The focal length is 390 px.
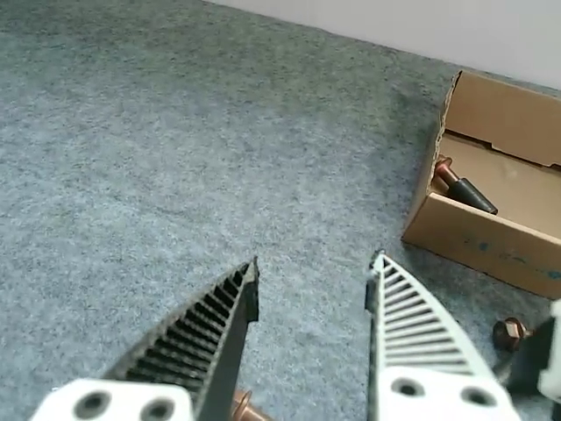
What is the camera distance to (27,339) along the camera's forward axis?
0.710ft

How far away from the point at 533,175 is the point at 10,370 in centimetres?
39.1

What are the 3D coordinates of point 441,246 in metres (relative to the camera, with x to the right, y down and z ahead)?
(0.109, 0.024, 0.268)

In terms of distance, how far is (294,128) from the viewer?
1.127ft

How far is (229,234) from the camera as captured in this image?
27.0 centimetres

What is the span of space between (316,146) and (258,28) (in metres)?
0.190

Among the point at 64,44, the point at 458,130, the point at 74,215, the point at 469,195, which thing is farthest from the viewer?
the point at 64,44

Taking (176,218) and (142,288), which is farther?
(176,218)

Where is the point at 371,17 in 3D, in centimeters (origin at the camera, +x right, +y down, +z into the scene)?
(9.8, -20.9, 43.1)

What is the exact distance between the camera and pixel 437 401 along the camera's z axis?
7.8 centimetres

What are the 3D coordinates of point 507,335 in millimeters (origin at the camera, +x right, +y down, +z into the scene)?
(132, 73, 231)

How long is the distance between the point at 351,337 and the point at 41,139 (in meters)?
0.272

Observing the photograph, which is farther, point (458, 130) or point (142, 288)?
point (458, 130)

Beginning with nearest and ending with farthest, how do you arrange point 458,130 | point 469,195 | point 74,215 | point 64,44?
point 74,215, point 469,195, point 458,130, point 64,44

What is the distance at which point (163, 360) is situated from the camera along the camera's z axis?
8.6 cm

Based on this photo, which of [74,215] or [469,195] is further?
[469,195]

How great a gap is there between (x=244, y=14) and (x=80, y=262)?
0.340 m

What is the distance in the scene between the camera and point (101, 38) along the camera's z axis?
1.304 ft

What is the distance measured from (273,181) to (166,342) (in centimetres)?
22.0

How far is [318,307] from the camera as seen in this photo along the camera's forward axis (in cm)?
24.4

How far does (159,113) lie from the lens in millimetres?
338

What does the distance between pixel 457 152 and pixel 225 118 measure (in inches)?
7.94

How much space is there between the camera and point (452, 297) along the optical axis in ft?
0.845
